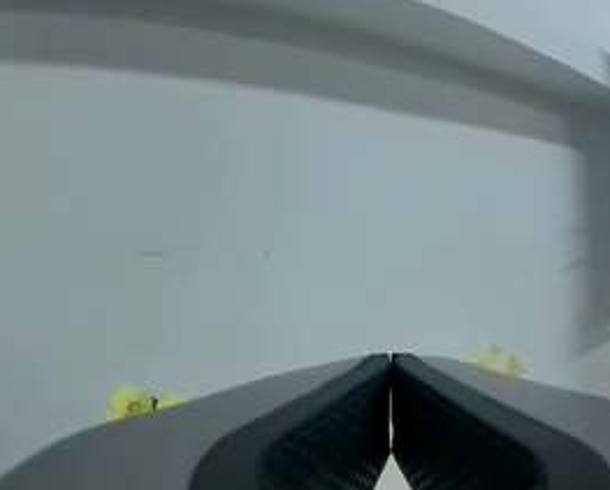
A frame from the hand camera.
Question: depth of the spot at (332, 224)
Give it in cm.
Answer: Depth: 64.1 cm.

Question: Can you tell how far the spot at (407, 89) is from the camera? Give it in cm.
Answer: 67.2 cm.

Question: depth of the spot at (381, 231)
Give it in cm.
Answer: Close to 67.1 cm.

